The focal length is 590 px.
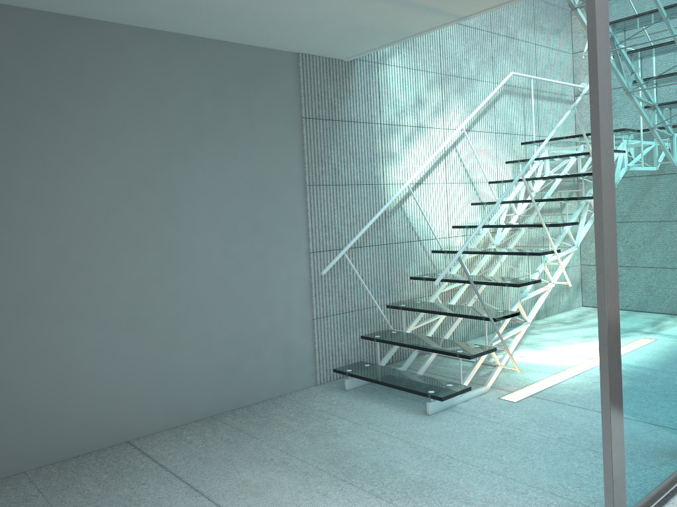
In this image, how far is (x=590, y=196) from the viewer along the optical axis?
12.6 ft

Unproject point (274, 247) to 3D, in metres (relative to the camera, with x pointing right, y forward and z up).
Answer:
(-0.37, 3.37, -0.08)

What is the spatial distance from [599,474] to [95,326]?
223 centimetres

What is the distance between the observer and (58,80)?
103 inches

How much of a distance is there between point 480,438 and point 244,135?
197cm

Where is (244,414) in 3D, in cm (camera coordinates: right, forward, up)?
(-50, 309, -96)

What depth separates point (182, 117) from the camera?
3003 mm

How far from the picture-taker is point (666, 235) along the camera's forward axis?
2.07 m

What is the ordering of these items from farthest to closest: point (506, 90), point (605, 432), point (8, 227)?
point (506, 90), point (8, 227), point (605, 432)

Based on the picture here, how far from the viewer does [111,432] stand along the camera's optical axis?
9.06 ft

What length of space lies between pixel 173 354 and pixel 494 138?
3.08 metres

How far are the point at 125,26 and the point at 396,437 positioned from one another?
2327 mm

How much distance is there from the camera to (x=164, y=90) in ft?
9.66

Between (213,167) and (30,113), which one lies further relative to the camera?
(213,167)

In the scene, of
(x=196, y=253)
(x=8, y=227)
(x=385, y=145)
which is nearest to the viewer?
(x=8, y=227)

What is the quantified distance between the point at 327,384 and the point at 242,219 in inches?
45.1

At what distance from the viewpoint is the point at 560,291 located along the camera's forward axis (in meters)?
5.41

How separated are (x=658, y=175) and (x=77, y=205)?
2.39 metres

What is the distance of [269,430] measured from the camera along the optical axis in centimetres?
286

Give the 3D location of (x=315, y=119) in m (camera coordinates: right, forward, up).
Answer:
(-0.14, 3.57, 0.70)

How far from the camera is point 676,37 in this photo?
213cm

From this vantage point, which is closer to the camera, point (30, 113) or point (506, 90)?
point (30, 113)
